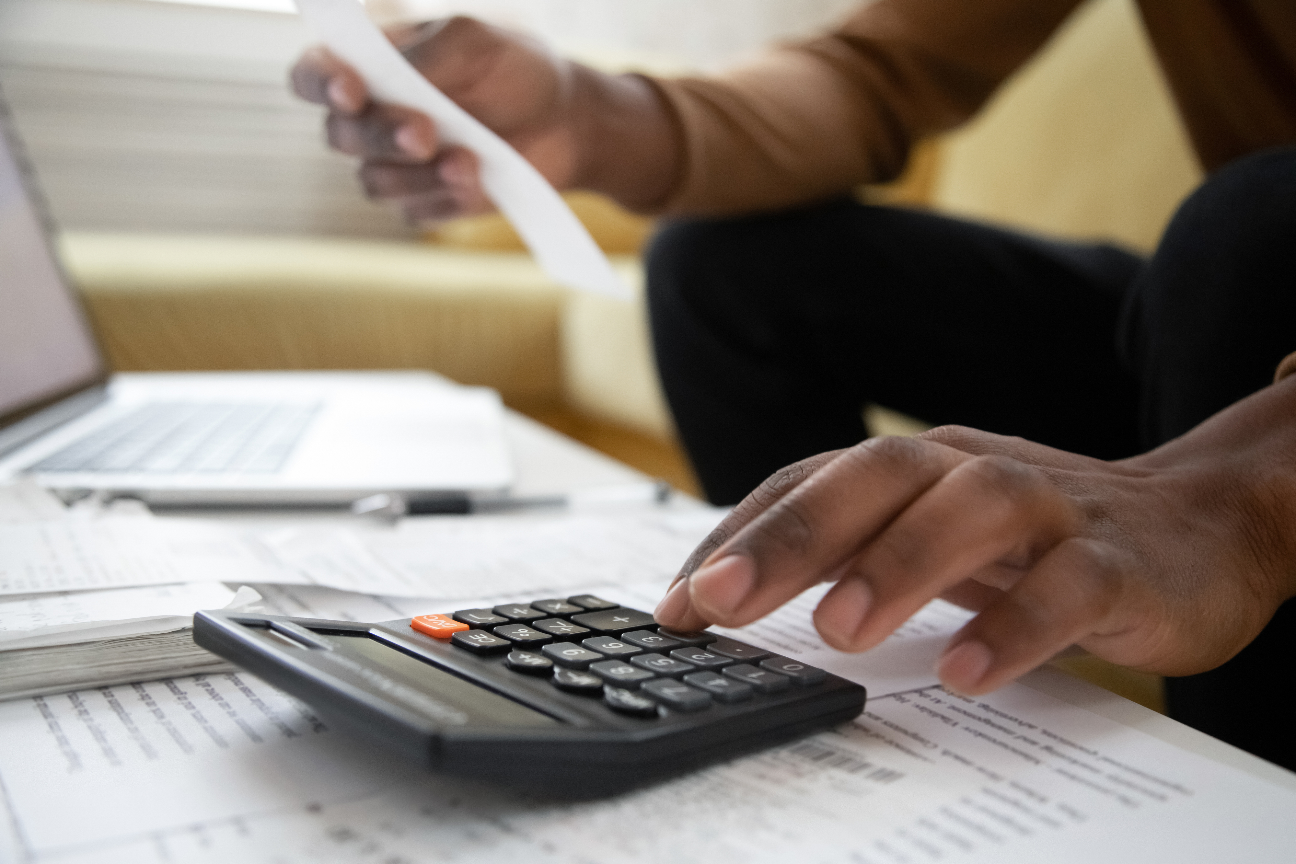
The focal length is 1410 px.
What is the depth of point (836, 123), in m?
0.923
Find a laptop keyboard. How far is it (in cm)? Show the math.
Position in the image: (188, 439)
Endpoints: (33, 468), (310, 421)
Size in the image = sqrt((310 - 33)**2 + (468 - 421)**2) = 281 px
True size ~ 14.9 cm
Distance = focal length * true size / size in the image = 1410 * 14.9 / 281 = 74.8 cm
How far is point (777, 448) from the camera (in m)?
0.935
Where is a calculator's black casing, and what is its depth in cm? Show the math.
Position in the image: (520, 752)
Endpoints: (193, 638), (847, 720)
Size in the image = sqrt((847 - 193)**2 + (720 - 638)**2) = 659 px
True size ~ 16.9 cm
Distance = focal length * true size / size in the image = 1410 * 16.9 / 659 = 36.2 cm
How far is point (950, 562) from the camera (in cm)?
38.2
